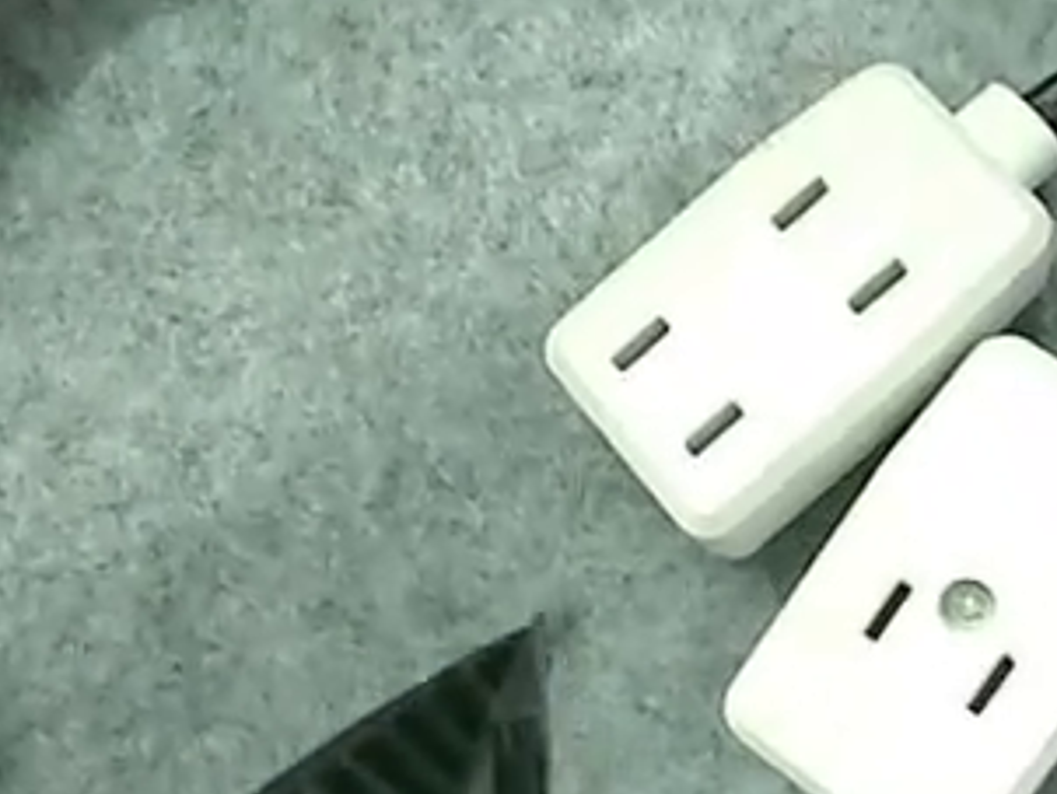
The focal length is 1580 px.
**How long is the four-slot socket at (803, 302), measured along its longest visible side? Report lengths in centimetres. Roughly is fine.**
6 cm

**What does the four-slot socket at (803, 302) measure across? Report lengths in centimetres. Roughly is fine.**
3 cm

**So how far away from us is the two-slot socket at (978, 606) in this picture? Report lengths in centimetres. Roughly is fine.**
16 cm

